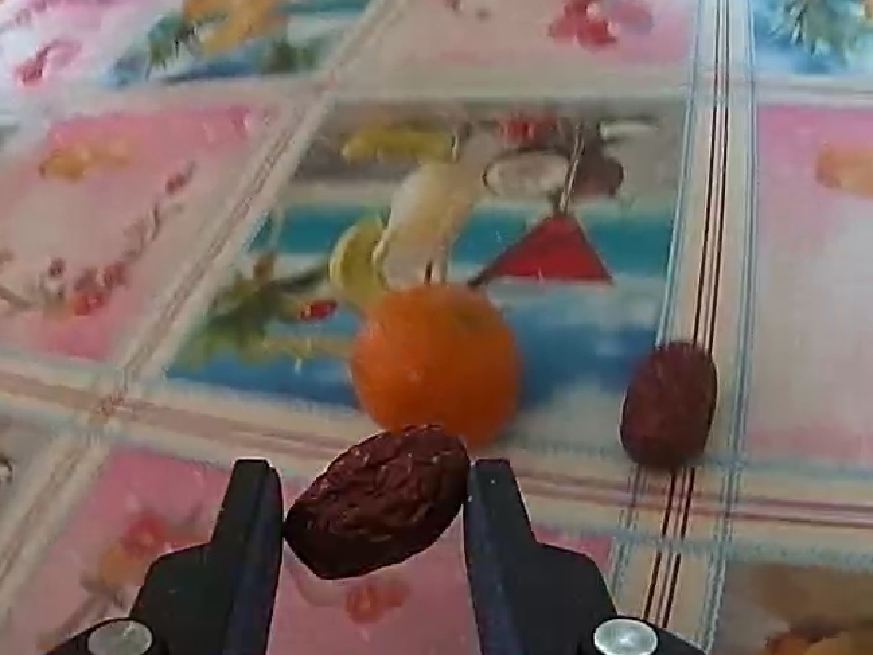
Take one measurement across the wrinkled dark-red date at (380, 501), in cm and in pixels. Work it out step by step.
Physical size ≈ 1.9 cm
Endpoints: (352, 445), (409, 558)
Size in the image = √((409 − 352)² + (558 − 445)²) = 127 px
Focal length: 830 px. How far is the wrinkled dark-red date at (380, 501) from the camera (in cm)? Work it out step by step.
Depth = focal length × physical size / size in the image = 830 × 1.9 / 127 = 12.4 cm
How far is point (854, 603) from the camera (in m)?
0.125
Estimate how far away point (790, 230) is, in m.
0.196
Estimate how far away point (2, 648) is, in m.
0.161
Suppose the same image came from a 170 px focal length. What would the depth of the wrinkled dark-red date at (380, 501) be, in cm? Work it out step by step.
Depth = focal length × physical size / size in the image = 170 × 1.9 / 127 = 2.5 cm
